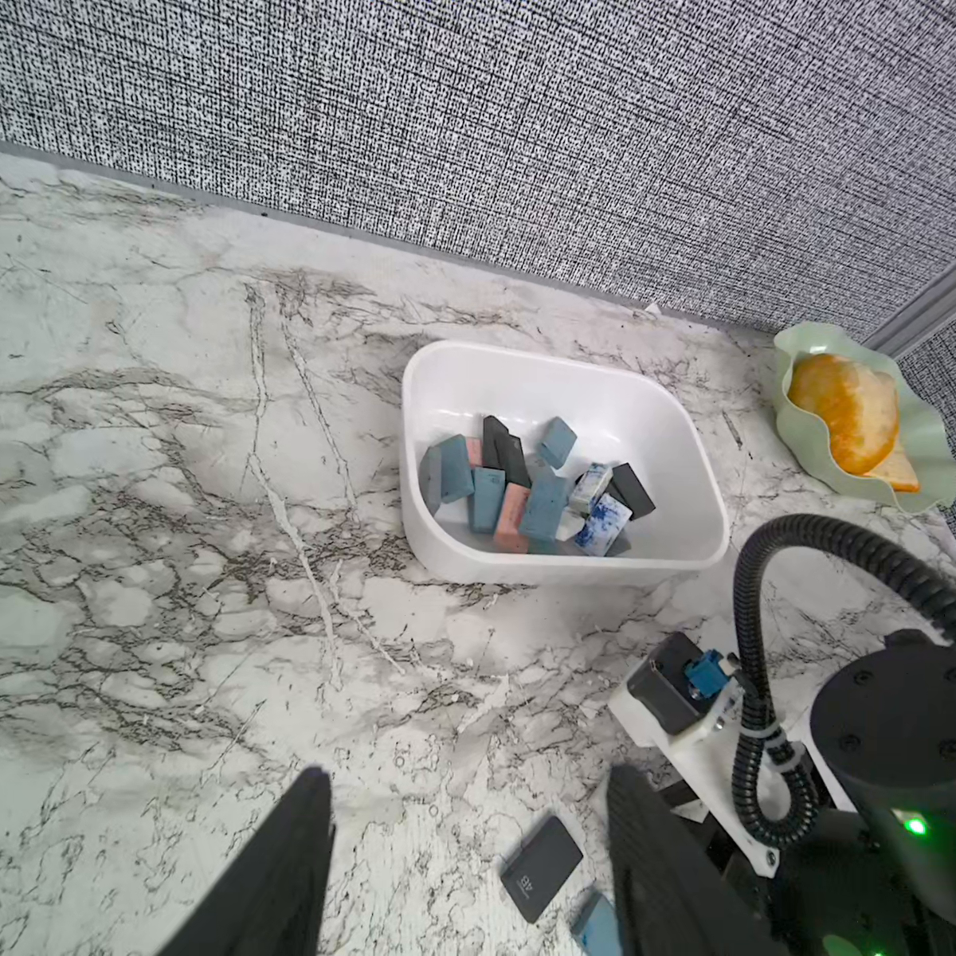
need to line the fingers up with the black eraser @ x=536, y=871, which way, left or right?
right
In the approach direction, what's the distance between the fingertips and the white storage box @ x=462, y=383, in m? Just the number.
0.33
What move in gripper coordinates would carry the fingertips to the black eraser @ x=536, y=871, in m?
0.04 right / 0.22 down / 0.11 forward
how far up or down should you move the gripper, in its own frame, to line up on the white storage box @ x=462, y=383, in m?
0.03 down
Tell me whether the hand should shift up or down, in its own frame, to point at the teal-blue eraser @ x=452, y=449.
down
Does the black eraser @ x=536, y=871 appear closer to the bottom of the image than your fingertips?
Yep.
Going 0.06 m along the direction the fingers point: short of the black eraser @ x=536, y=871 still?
Yep.
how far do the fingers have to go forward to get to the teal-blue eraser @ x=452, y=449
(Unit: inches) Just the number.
12
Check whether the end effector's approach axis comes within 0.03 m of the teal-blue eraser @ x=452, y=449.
Nope.
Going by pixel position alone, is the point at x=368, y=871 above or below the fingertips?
Below.
